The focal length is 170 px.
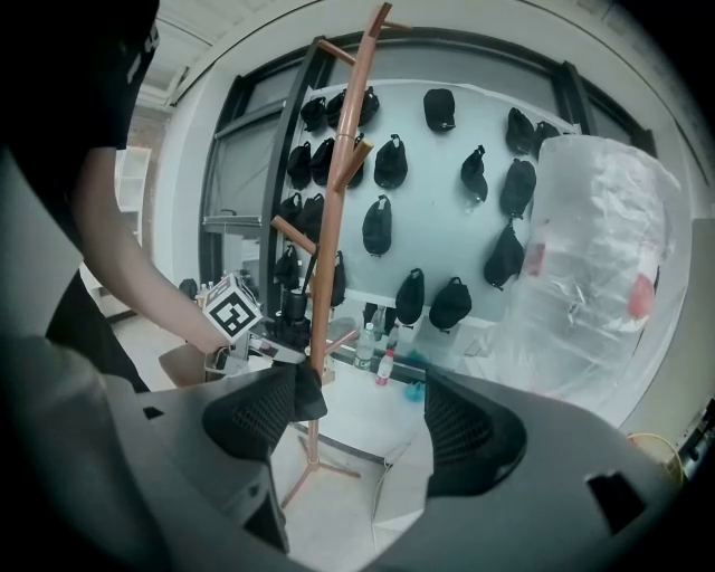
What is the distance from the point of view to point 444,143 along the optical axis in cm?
60.0

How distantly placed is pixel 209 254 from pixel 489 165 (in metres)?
2.069

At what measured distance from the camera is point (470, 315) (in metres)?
0.731

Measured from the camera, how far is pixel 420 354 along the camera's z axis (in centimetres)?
93.6

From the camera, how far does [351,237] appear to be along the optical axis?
2.755 feet

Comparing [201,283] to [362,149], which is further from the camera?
[201,283]

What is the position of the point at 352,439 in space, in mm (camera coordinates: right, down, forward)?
(-31, 638, 569)

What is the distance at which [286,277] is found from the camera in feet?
3.115

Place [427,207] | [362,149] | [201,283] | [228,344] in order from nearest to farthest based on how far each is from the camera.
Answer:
1. [362,149]
2. [228,344]
3. [427,207]
4. [201,283]

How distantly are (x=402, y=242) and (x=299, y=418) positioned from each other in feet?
2.452

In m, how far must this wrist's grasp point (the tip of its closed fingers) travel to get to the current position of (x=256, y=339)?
0.215

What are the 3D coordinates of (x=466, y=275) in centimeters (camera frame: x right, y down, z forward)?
(48.9, -5.5, 70.4)

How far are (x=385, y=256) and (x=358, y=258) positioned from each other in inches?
5.64

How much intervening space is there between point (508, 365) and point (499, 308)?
0.575 metres

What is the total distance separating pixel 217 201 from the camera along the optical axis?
1025 millimetres

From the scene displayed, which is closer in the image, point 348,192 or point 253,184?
point 348,192

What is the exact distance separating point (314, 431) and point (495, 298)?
2.997 ft

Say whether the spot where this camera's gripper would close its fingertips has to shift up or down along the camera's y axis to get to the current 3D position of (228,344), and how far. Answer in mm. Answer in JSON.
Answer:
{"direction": "down", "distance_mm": 40}

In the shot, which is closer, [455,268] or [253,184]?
[455,268]

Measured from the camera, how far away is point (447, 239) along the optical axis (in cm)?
69.9

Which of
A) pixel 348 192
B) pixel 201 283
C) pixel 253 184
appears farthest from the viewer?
pixel 201 283

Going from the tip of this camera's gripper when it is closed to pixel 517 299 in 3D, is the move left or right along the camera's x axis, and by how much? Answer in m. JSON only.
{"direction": "right", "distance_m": 0.309}

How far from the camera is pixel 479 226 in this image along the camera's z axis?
64.1 centimetres

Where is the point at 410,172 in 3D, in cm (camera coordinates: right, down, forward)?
(23.5, -53.4, 68.3)

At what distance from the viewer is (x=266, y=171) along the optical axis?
0.828 meters

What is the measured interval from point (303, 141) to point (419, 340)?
4.386ft

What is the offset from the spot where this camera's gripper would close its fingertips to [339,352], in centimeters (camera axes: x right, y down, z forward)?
(-11.5, 32.8, 84.5)
